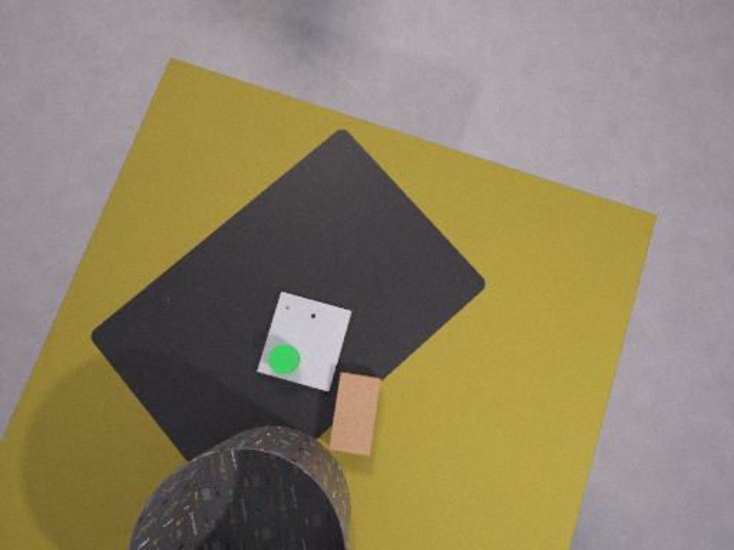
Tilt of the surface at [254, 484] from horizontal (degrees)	0
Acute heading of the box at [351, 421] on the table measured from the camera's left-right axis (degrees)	81
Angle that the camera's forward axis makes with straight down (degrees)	9
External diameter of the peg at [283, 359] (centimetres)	4
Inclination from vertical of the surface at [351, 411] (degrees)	90
